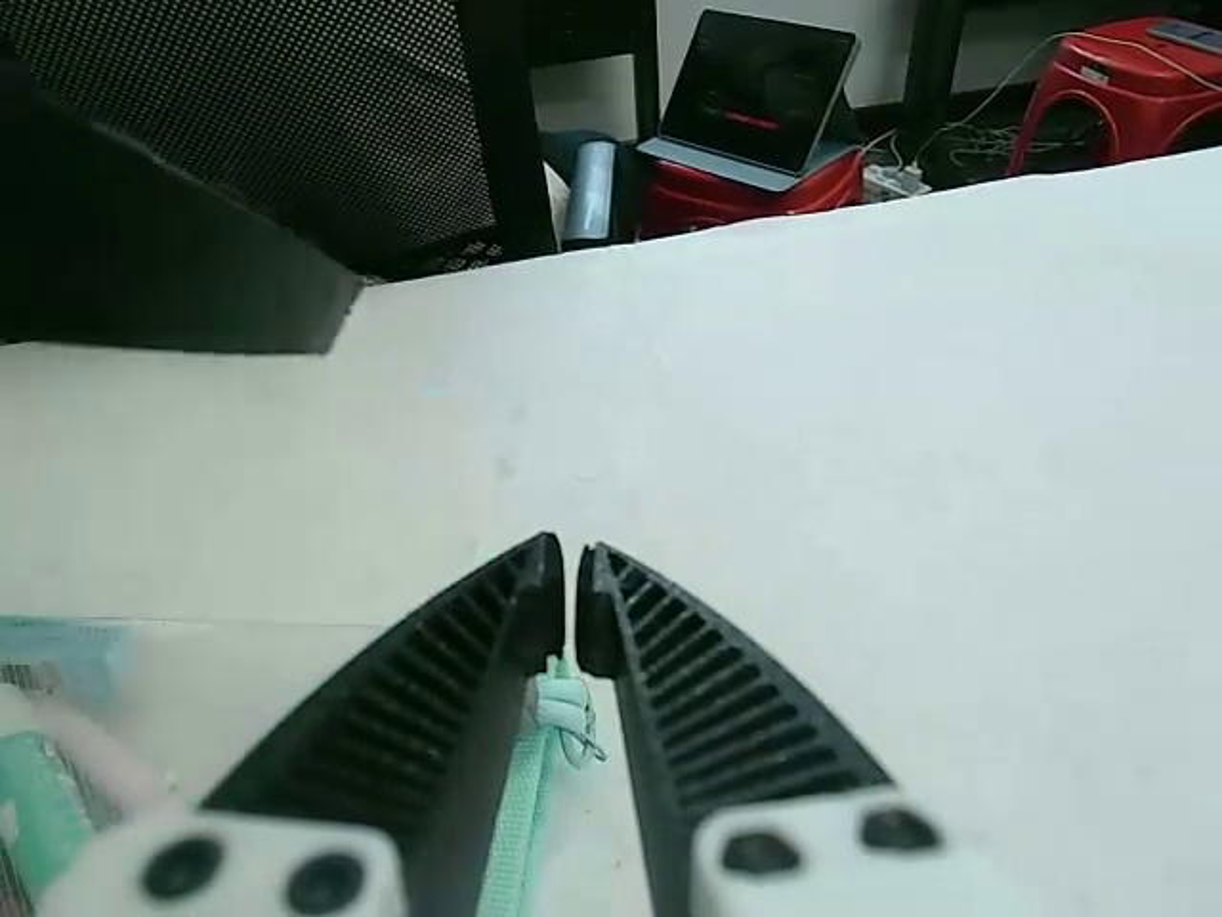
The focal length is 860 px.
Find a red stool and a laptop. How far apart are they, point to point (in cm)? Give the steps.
Red stool: pixel (684, 201), depth ~ 110.3 cm
Laptop: pixel (757, 115), depth ~ 106.0 cm
Difference across the image ~ 12.4 cm
Depth difference = 110.3 - 106.0 = 4.3 cm
Straight-line distance = sqrt(difference across the image**2 + depth difference**2) = sqrt(12.4**2 + 4.3**2) = 13.1 cm
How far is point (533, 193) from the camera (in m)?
0.543
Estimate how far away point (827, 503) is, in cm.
30.6
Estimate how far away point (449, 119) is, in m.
0.502
